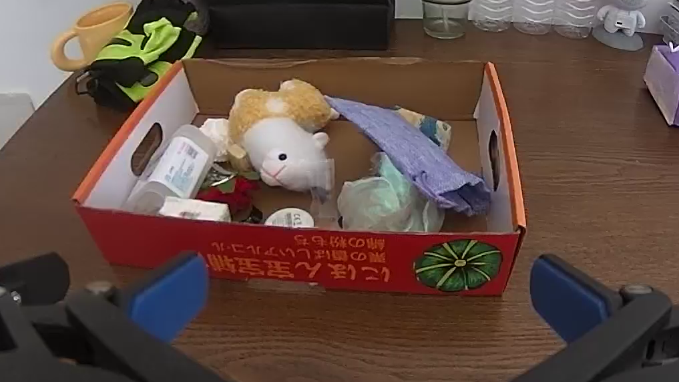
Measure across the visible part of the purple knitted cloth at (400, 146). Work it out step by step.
Actual size ≈ 15.2 cm
Edges: (338, 98), (485, 211)
Apparent size = sqrt((485 - 338)^2 + (211 - 98)^2) = 185 px
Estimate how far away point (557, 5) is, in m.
0.667
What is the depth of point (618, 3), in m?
0.643
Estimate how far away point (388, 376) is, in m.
0.295
